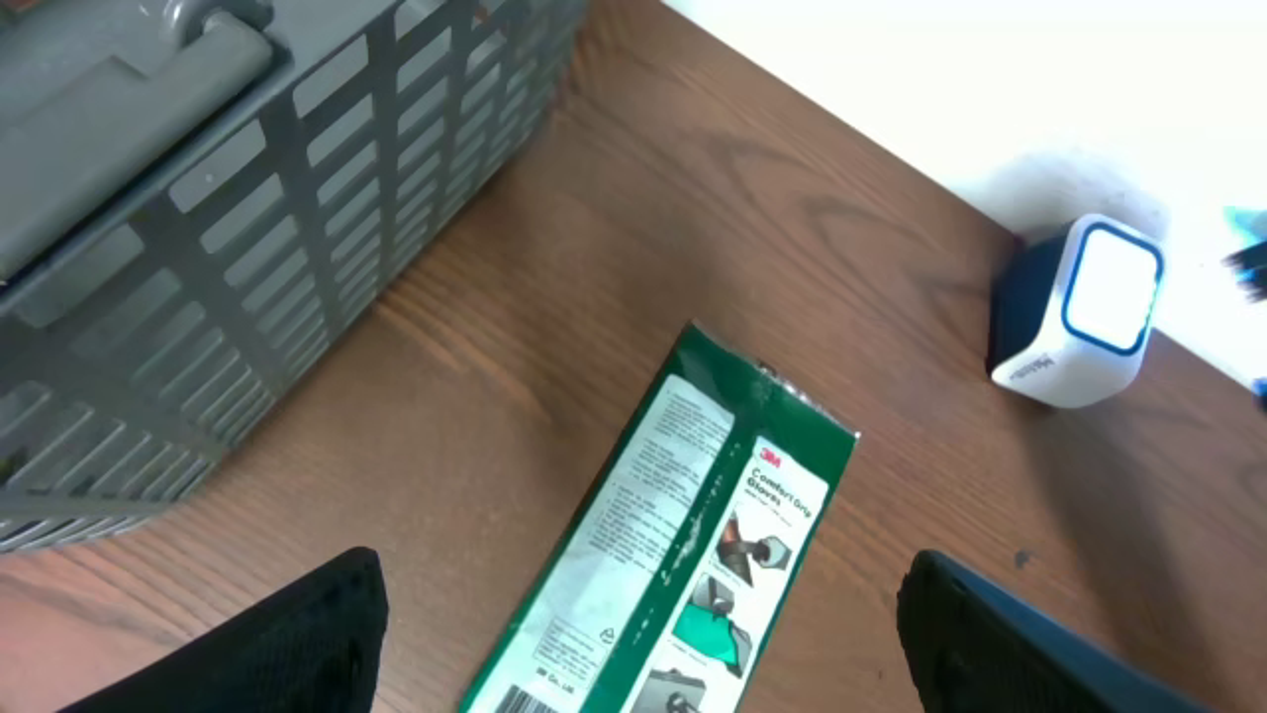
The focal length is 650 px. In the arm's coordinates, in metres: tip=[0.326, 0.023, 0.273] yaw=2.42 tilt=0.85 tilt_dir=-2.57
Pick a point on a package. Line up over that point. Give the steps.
Package: at (640, 626)
Spot straight below the gripper: (474, 589)
Offset right in the image: about 0.090 m
Offset up in the image: about -0.018 m
Image right, in the arm's axes = (cos(yaw), sin(yaw)) = (cos(2.42), sin(2.42)) = (-0.751, 0.661)
Image up, in the arm's axes = (-sin(yaw), cos(yaw)) = (-0.661, -0.751)
Move = offset right * image right + offset up * image up = 0.090 * (-0.751, 0.661) + (-0.018) * (-0.661, -0.751) = (-0.056, 0.073) m
Goal = tip + move = (0.326, 0.023) + (-0.056, 0.073) = (0.270, 0.096) m
Distance to move = sqrt((-0.056)^2 + 0.073^2) = 0.092 m
Lined up already (within 0.02 m)? 0.092 >= 0.02, so no
